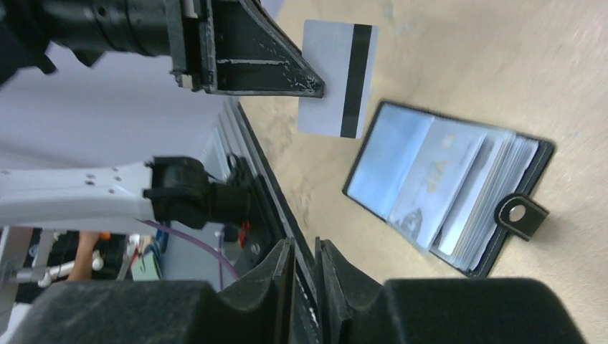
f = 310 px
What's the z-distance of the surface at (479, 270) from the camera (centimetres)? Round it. About 21 cm
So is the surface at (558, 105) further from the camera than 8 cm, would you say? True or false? True
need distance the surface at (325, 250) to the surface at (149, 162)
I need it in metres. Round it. About 0.37 m
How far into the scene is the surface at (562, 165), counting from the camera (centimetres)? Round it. About 19 cm
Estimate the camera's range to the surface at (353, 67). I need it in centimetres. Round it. About 23 cm
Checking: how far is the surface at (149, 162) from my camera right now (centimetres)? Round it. About 41 cm
